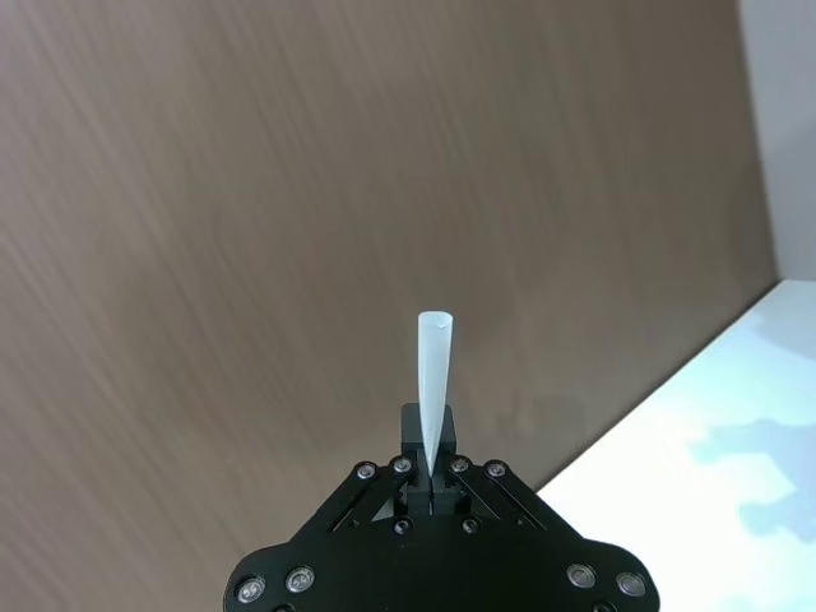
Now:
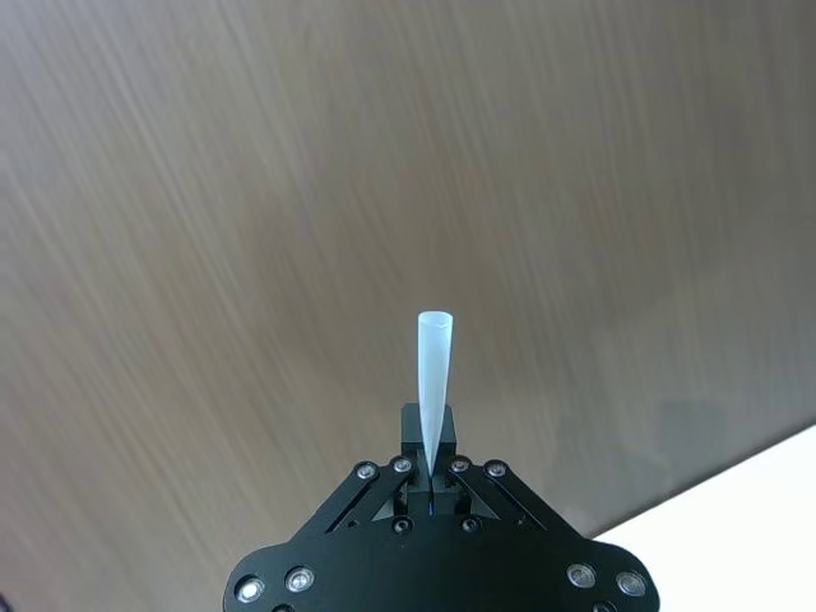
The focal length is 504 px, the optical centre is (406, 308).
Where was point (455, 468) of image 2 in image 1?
on the gripper
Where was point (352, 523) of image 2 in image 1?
on the gripper
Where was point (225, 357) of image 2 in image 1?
[100, 430]
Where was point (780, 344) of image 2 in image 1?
[608, 339]
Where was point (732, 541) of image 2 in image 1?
[593, 511]
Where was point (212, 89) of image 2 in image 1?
[58, 161]
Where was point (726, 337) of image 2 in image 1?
[566, 339]
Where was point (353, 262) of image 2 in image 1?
[228, 316]
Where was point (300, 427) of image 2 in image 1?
[190, 487]
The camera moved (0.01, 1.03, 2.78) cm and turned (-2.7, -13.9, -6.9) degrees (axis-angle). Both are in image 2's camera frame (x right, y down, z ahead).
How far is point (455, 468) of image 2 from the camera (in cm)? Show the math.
In image 1: it moves with the camera, so can't triangulate
Depth ≈ 15.9 cm
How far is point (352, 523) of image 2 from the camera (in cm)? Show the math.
In image 1: it moves with the camera, so can't triangulate
Depth ≈ 14.4 cm
